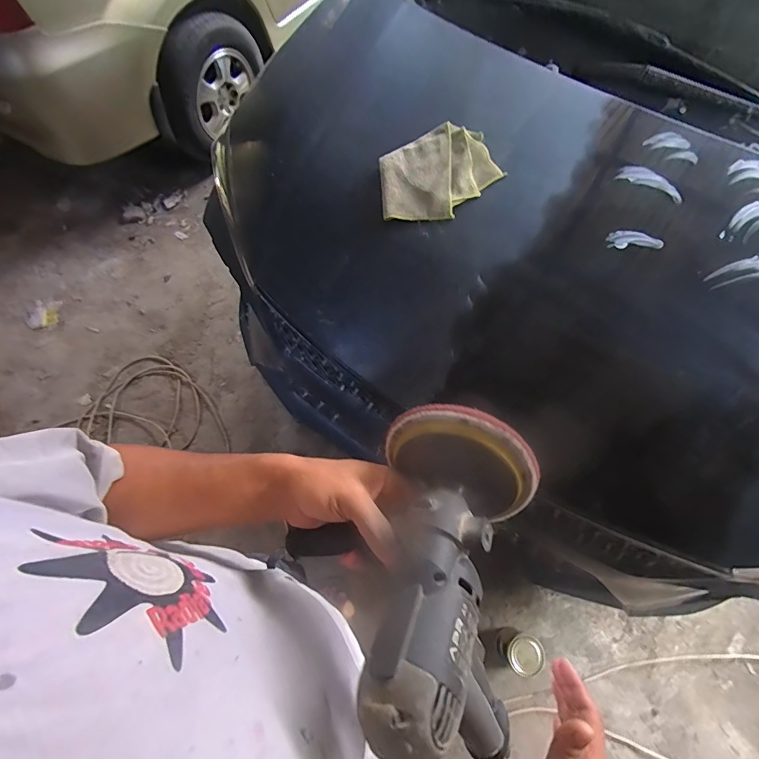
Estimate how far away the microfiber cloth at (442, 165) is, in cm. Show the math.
Edges: (382, 213), (490, 154)
Physical span ≈ 21.8 cm
Span in pixels = √((490 - 382)² + (213 - 154)²) = 123 px
Focal length ≈ 410 px
Distance from the camera = focal length · physical span / span in pixels = 410 · 21.8 / 123 = 72.7 cm
